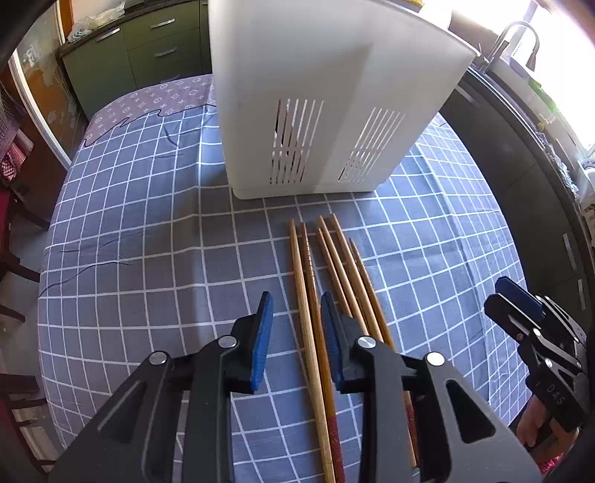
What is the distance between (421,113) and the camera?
0.11 m

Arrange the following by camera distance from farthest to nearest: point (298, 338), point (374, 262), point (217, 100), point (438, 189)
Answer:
point (438, 189), point (374, 262), point (298, 338), point (217, 100)

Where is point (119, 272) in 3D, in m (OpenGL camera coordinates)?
(-0.139, -0.023, -0.141)

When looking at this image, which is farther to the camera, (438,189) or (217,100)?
(438,189)

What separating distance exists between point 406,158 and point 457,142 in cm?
16.6

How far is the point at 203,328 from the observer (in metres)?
0.14

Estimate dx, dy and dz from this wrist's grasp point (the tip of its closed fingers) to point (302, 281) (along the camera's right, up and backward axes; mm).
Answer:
(5, 9, -27)

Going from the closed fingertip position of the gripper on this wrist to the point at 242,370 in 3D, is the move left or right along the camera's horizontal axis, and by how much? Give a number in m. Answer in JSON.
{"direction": "left", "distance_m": 0.017}

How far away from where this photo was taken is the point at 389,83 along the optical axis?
8.9 centimetres

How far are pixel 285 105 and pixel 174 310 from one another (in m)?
0.15

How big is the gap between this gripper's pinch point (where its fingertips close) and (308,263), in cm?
4.0

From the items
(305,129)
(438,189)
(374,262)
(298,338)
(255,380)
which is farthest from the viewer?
(438,189)

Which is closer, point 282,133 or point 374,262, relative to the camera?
point 282,133

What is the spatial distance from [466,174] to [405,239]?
18.8 centimetres

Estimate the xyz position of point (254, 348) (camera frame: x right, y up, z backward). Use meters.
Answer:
(-0.015, -0.038, -0.076)

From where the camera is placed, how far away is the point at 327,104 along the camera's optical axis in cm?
10.1

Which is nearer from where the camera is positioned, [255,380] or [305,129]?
[255,380]

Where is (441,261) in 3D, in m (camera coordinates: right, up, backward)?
(0.139, -0.017, -0.186)

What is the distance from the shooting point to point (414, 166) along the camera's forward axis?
0.23 meters

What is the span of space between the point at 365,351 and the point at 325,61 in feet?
0.39

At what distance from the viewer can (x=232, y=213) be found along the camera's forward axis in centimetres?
17.4

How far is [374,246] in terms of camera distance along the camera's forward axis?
0.18m

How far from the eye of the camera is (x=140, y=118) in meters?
0.21

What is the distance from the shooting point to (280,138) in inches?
4.79

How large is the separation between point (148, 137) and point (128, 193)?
0.08 metres

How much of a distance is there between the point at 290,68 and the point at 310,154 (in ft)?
0.21

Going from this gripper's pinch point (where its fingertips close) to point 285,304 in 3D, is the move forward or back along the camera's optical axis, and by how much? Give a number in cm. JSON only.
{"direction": "forward", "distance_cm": 2.3}
